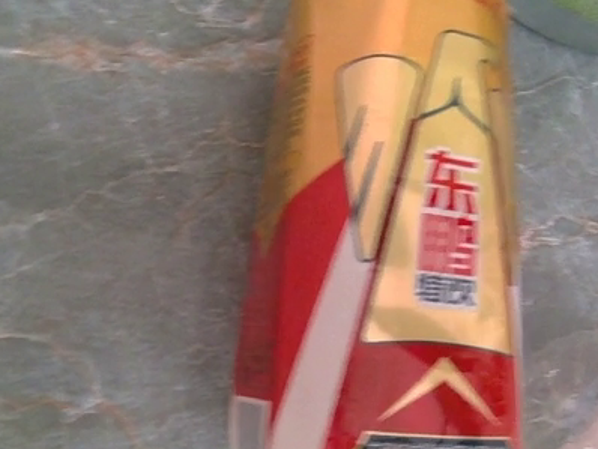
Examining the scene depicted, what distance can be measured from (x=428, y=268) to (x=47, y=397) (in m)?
0.105

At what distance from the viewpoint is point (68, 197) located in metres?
0.169

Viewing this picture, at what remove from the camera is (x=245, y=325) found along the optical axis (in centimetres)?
15.6

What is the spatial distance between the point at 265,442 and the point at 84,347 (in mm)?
63

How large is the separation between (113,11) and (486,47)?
0.111 m

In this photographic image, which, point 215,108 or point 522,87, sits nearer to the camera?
point 215,108

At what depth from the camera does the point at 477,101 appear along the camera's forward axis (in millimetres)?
148

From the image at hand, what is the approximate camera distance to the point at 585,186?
0.804 feet

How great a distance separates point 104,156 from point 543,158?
168 mm

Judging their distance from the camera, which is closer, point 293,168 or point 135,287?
point 293,168

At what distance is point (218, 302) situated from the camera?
177 millimetres

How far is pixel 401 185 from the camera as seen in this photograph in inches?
5.34

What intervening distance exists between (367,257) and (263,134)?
8.0 cm

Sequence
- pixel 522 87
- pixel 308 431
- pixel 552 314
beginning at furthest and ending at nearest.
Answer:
pixel 522 87 → pixel 552 314 → pixel 308 431

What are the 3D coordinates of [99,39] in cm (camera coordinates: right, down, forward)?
(-6.0, -5.5, 18.3)

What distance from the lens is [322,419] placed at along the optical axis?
121mm

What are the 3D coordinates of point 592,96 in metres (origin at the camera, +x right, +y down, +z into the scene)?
(0.127, -0.055, 0.258)

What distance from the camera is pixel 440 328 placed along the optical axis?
130mm

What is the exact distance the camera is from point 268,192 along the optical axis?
16.0cm

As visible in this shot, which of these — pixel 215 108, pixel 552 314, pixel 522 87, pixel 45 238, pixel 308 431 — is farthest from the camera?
pixel 522 87

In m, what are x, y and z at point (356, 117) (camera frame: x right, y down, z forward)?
(0.014, -0.025, 0.141)

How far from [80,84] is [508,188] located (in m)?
0.125

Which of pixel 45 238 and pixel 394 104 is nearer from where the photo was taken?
pixel 394 104
